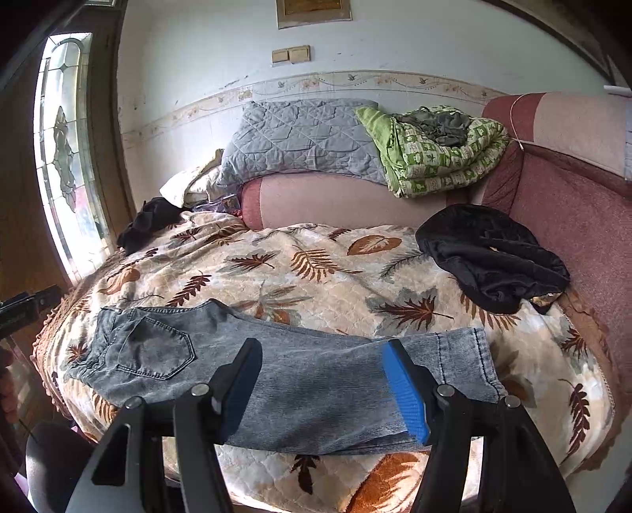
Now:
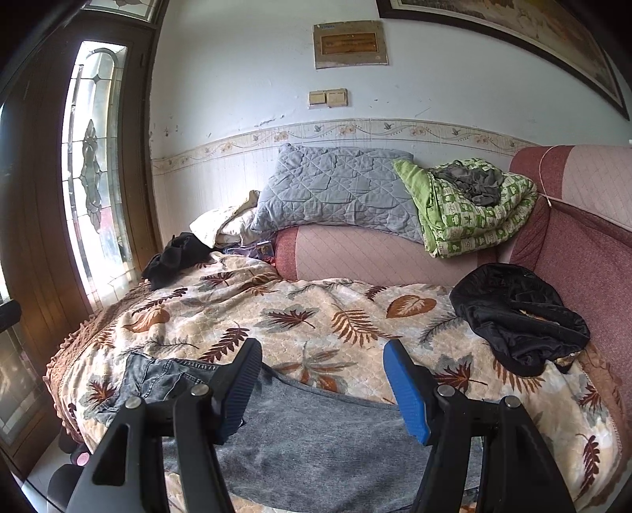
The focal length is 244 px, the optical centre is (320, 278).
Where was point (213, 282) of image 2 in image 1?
[181, 239]
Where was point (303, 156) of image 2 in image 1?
[266, 111]
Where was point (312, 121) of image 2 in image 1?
[275, 78]
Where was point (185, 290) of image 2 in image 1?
[156, 250]
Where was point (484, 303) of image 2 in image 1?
[450, 238]
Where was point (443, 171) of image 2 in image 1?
[408, 115]
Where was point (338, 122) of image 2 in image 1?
[301, 77]
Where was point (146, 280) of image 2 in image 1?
[121, 248]
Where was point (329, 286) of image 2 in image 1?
[293, 231]
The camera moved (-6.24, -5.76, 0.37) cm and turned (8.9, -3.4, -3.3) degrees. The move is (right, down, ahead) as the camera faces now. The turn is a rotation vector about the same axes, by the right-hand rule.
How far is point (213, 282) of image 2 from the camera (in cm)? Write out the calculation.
Same point in image 1: (181, 239)
Lens distortion: too large to triangulate
Depth ~ 77.5 cm
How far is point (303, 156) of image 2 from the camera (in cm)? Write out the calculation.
Same point in image 1: (266, 111)
Lens distortion: too large to triangulate
Depth ~ 87.6 cm
